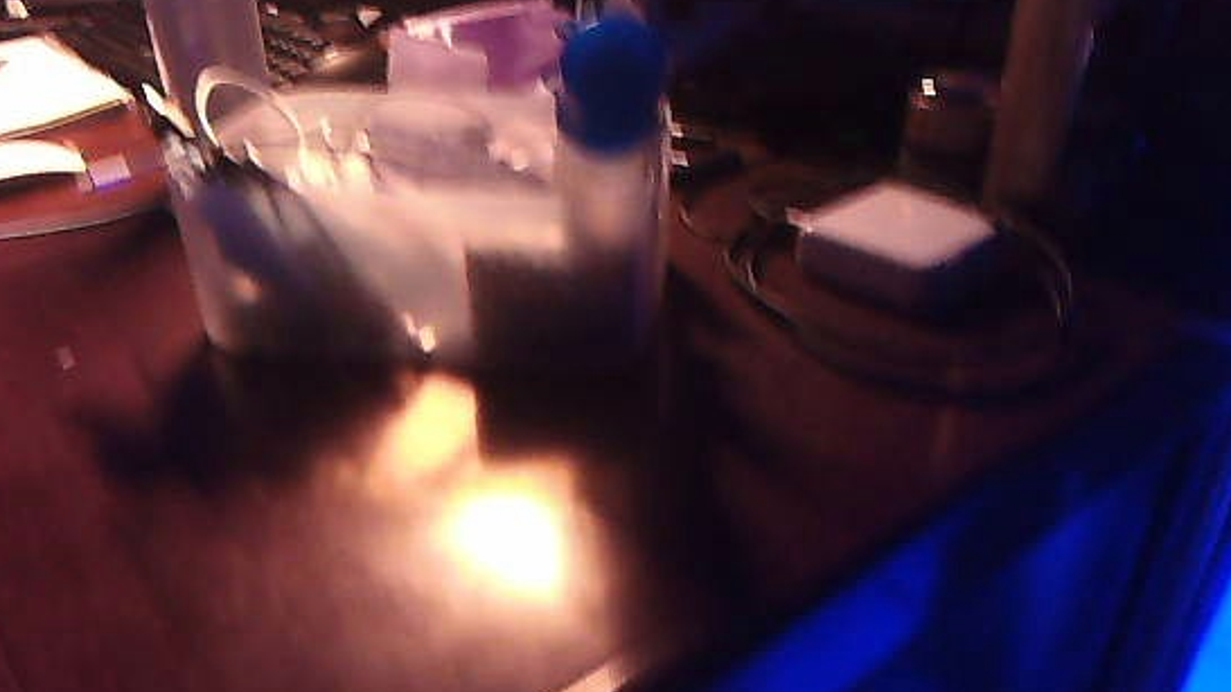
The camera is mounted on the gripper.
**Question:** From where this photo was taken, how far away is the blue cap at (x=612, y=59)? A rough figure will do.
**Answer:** 36 centimetres

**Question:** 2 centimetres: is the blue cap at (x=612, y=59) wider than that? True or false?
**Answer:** True

